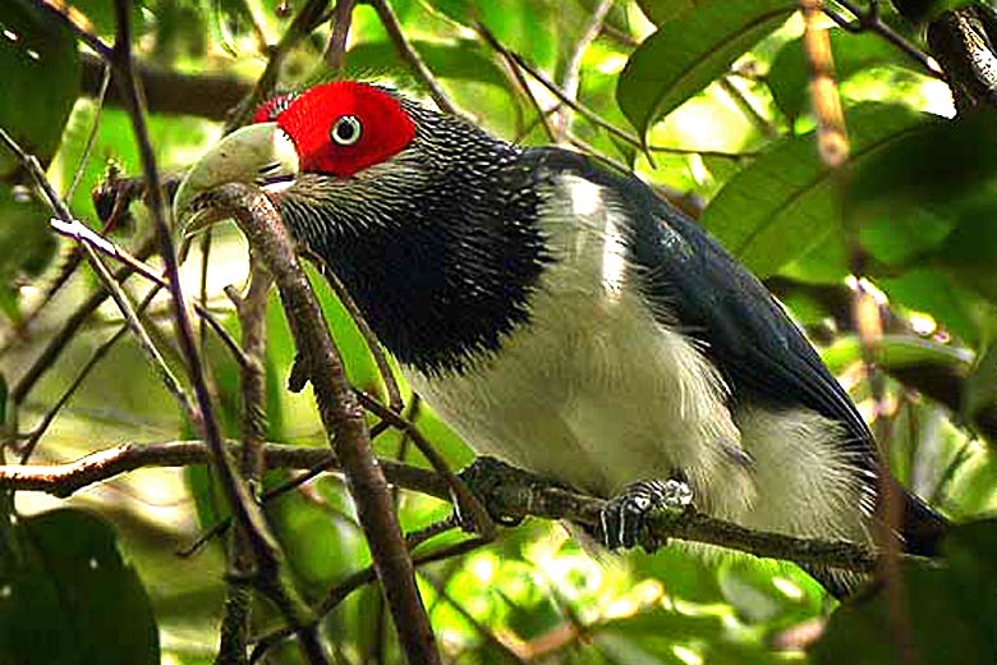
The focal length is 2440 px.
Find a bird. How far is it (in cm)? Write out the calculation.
Pixel: (564, 317)
Edge pixels: (251, 125), (935, 547)
Span in the image = sqrt((935 - 251)**2 + (547 - 125)**2) = 804 px
Physical span ~ 26.5 cm
Distance from the camera = focal length * physical span / span in the image = 2440 * 26.5 / 804 = 80.4 cm
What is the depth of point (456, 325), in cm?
78.7
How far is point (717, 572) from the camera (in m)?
0.882
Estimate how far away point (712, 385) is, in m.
0.799
